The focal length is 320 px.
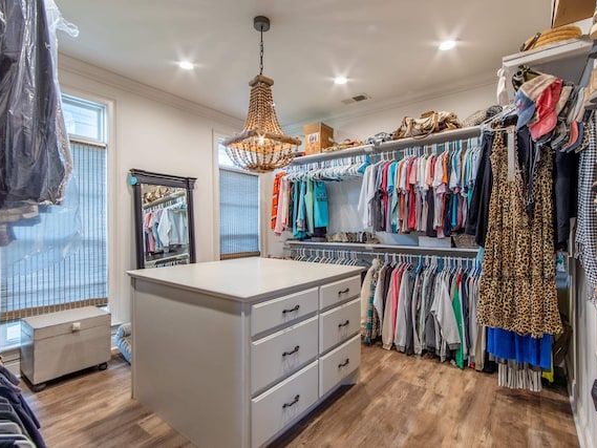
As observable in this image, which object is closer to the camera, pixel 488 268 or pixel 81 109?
pixel 488 268

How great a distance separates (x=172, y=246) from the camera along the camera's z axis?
11.7 ft

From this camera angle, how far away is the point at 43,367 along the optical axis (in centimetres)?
237

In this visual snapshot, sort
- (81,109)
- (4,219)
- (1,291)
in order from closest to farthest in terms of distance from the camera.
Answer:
(4,219)
(1,291)
(81,109)

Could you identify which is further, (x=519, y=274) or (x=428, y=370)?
(x=428, y=370)

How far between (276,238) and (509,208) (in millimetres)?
3268

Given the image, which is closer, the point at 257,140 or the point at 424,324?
the point at 257,140

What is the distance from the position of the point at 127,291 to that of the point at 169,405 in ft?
5.87

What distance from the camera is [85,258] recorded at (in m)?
2.99

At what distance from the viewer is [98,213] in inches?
121

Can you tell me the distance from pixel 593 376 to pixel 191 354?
2.02 m

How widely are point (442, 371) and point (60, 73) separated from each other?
4119 mm

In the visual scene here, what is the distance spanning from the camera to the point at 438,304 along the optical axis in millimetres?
2686

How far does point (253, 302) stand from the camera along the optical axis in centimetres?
149

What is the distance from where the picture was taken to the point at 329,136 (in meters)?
3.96

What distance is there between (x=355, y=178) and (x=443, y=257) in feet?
4.53

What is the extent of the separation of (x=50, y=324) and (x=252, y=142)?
2.03 m

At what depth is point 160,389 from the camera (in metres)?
1.91

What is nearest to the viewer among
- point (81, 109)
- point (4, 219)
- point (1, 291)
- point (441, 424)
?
point (4, 219)

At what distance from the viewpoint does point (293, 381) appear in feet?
5.69

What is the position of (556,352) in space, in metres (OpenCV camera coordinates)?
(1.87, 0.93, 2.23)

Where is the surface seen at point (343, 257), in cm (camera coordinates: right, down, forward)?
(54, 40, 376)

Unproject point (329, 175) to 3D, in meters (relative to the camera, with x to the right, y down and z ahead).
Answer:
(0.36, -0.55, 3.60)
